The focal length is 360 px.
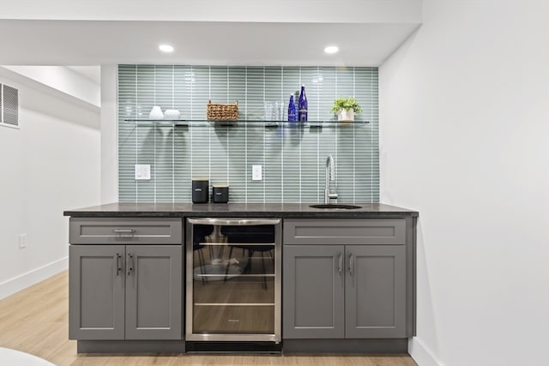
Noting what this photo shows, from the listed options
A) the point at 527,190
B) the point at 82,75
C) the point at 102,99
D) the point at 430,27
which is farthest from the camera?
the point at 82,75

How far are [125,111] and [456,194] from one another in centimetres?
250

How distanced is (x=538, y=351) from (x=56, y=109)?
4.84 metres

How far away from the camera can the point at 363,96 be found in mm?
2967

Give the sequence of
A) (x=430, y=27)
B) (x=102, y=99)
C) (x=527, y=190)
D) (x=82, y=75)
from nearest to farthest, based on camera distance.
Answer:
(x=527, y=190)
(x=430, y=27)
(x=102, y=99)
(x=82, y=75)

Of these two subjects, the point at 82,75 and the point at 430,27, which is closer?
the point at 430,27

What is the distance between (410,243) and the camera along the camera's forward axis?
2289 mm

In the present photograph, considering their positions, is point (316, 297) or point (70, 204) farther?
point (70, 204)

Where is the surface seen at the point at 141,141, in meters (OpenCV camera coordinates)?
(-1.09, -0.34, 2.93)

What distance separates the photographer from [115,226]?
2246 mm

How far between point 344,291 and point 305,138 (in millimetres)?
1284

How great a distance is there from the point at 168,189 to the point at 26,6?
1.50 metres

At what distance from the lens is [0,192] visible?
3.38 m

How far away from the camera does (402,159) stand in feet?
8.17

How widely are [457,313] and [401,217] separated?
66 centimetres

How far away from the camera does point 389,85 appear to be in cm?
274

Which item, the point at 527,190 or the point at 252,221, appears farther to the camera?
the point at 252,221

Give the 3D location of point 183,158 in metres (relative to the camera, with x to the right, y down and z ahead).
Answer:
(-0.75, -0.21, 2.94)

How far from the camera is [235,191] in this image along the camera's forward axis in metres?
2.95

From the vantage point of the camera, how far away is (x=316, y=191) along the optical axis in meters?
2.96

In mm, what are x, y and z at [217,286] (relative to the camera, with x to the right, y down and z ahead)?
(-367, 667, 2289)

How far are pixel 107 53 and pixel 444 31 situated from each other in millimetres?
2279

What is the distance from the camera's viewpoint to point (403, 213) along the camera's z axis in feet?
7.43
